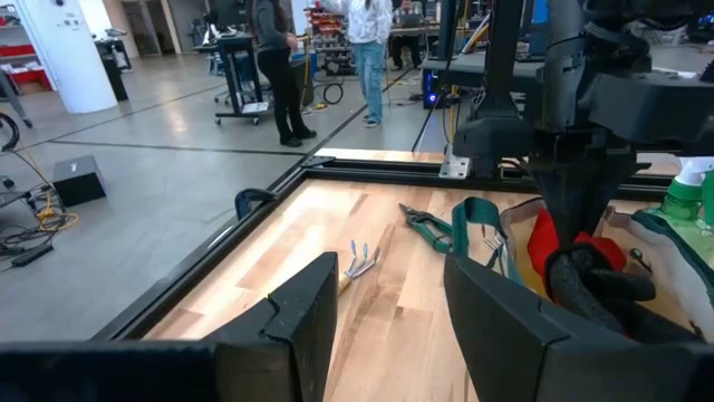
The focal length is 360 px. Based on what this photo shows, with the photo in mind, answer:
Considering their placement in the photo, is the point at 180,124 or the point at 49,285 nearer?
the point at 49,285

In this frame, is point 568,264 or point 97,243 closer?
point 568,264

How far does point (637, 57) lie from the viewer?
0.803 ft

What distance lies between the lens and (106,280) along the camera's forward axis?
1.923 metres

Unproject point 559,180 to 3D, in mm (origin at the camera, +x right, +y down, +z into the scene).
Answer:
(155, -18, 279)

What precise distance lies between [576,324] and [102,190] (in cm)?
349.7

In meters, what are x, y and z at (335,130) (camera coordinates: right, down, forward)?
(-0.267, -0.791, 3.871)

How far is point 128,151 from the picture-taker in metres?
3.804

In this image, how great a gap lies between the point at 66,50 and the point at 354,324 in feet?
20.075

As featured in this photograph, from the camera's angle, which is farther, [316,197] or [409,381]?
[316,197]

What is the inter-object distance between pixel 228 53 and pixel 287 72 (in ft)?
3.393

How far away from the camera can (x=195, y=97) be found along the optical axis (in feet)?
17.981

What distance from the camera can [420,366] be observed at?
0.358m

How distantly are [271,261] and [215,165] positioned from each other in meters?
2.994

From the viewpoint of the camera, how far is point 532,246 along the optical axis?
0.320 meters

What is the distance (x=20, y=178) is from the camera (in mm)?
3201

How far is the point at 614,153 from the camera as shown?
0.264 metres

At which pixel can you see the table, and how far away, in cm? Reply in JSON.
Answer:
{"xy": [335, 229], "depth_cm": 59.3}
